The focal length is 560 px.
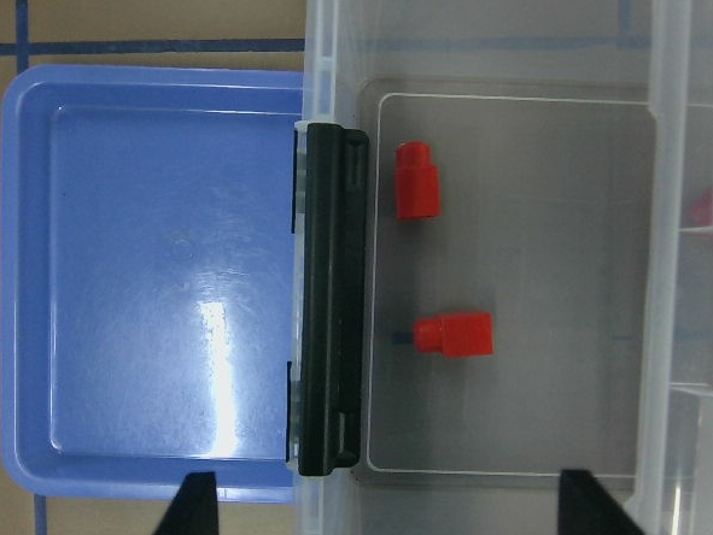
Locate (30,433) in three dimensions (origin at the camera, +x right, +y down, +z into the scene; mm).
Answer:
(-259, 132, 439)

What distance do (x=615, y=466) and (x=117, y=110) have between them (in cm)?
50.0

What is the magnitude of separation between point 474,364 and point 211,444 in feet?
0.74

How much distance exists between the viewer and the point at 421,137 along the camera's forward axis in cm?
45.0

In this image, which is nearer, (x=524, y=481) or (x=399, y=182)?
(x=399, y=182)

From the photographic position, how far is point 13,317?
0.42m

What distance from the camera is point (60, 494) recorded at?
429 mm

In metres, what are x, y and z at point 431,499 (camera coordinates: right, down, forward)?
(0.062, 0.193, 0.463)

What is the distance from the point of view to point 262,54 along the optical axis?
44.6cm

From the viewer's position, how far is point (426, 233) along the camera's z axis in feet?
1.49

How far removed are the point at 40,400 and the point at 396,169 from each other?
1.110ft

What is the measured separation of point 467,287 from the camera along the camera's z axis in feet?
1.50

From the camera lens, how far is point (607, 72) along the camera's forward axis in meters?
0.45

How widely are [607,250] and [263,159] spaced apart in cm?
28.8

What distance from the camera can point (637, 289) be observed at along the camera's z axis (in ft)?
1.50

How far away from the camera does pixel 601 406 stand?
0.46m

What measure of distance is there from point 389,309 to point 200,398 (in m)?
0.17

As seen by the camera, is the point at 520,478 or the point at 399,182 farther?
the point at 520,478

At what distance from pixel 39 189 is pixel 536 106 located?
0.40m

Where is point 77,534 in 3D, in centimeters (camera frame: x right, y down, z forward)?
(-23.2, 22.2, 45.8)
